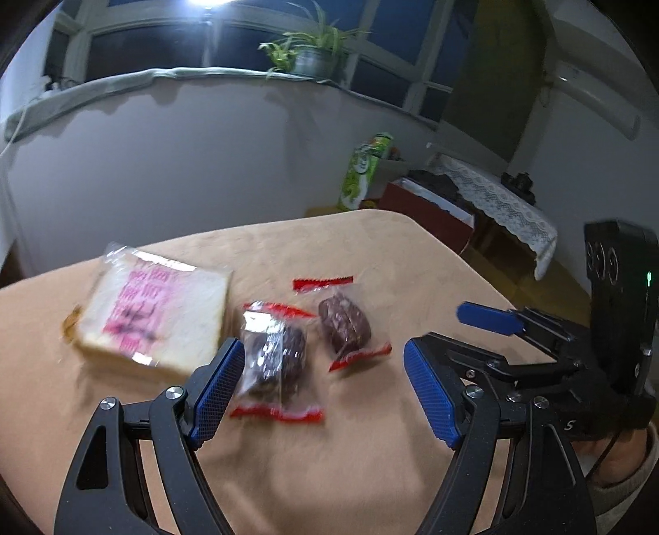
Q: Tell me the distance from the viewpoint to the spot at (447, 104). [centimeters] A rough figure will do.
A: 81 centimetres.
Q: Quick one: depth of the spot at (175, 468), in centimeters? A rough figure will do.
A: 4 centimetres.
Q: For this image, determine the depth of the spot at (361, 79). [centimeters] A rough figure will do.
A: 134 centimetres.
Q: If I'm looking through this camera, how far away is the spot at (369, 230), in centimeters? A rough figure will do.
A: 34 centimetres.
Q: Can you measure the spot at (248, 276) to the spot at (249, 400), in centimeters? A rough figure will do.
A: 12 centimetres.
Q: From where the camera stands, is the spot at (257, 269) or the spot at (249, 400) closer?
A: The spot at (249, 400).
